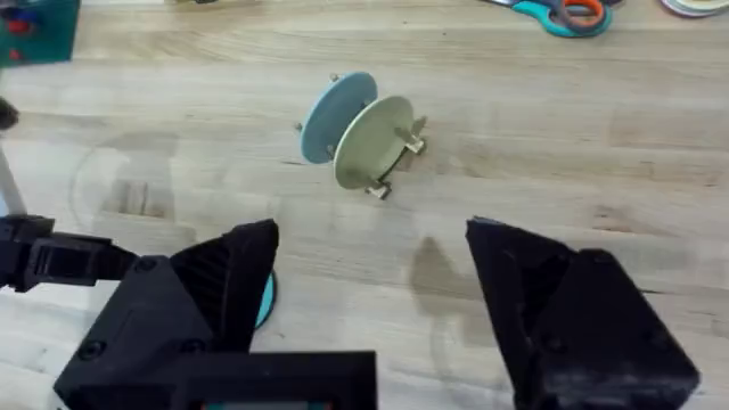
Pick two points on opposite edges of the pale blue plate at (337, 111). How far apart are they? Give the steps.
Physical span: about 10.5 cm
Opposite edges: (303, 155), (364, 72)
Span in the image = sqrt((364 - 303)^2 + (155 - 72)^2) = 103 px
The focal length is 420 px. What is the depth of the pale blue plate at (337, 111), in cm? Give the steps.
Depth = focal length * physical span / span in the image = 420 * 10.5 / 103 = 42.8 cm
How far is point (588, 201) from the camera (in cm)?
44.4
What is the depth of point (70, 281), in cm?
36.7
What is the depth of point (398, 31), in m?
0.528
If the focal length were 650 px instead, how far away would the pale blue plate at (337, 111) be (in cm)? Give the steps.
Depth = focal length * physical span / span in the image = 650 * 10.5 / 103 = 66.3 cm
